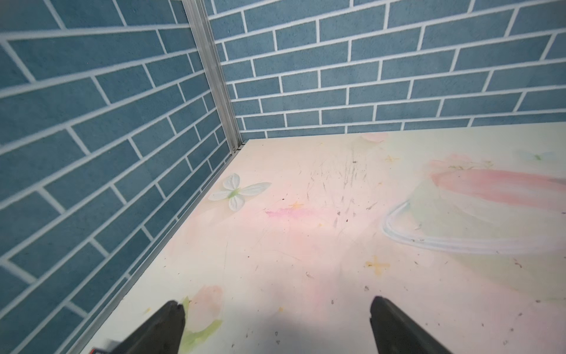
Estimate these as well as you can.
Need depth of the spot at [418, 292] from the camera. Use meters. about 0.187 m
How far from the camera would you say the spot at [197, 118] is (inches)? about 18.1 in
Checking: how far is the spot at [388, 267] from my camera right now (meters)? about 0.210 m
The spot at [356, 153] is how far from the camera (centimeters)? about 38.8 cm
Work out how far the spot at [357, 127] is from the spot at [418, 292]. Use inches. about 15.1 in
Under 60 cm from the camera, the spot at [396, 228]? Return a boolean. true
